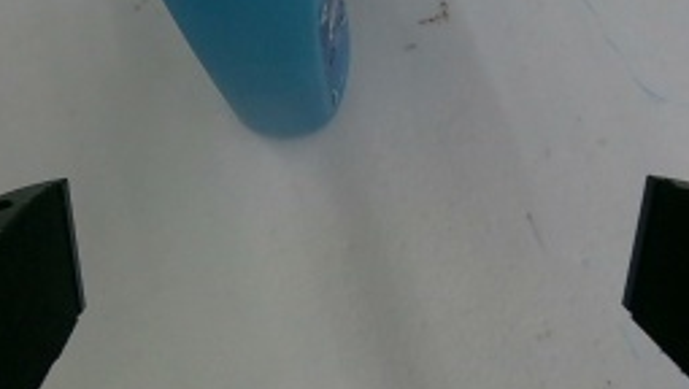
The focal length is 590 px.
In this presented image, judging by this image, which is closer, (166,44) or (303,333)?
(303,333)

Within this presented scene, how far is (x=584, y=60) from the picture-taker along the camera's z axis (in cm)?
24.7

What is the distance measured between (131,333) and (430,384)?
11.8cm

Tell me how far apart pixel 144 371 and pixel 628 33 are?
23.8 cm

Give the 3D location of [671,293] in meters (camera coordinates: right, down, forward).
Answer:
(0.050, 0.015, 0.096)

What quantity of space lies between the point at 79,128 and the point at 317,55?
0.130 m

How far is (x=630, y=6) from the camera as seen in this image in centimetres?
25.1

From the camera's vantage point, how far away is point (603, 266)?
23.3cm

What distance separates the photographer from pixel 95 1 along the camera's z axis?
0.834 feet

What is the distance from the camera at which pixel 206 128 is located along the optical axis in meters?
0.244

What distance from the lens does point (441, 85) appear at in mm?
246

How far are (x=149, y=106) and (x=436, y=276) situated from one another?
138mm

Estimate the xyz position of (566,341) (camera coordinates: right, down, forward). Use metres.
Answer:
(0.081, 0.054, 0.229)

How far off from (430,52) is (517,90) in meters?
0.038

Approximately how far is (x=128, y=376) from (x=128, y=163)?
0.086 meters

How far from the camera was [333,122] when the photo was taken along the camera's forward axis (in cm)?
24.4

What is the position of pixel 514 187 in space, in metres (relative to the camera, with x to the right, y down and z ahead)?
(0.066, -0.003, 0.239)

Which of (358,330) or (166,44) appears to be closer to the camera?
(358,330)

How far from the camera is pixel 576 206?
0.778 ft

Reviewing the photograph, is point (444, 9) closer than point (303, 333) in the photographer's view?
No

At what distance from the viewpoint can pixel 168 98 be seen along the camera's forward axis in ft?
0.807
